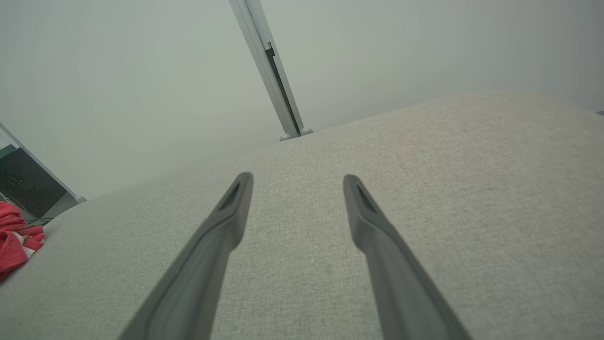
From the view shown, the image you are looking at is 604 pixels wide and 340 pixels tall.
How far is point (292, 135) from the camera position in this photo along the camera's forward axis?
0.739 meters

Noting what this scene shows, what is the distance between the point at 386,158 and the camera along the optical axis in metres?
0.283

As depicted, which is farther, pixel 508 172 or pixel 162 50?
pixel 162 50

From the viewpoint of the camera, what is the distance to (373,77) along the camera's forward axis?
620mm

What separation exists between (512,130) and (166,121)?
82.1cm

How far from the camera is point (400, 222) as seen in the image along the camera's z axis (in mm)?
206

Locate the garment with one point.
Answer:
(17, 238)

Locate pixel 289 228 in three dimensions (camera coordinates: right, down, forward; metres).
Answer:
(-0.012, 0.064, 0.241)

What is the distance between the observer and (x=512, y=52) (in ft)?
1.793

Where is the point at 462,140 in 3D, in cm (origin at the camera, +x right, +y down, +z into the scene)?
(19.2, -3.1, 27.0)

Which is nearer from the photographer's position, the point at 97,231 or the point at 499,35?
the point at 97,231

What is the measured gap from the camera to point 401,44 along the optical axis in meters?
0.569

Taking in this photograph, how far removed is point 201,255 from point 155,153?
875 mm

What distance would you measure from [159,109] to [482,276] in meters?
0.826

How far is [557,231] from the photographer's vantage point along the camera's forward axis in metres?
0.160

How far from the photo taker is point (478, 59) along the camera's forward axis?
56.7 cm

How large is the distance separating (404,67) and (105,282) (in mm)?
725

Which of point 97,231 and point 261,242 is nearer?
point 261,242
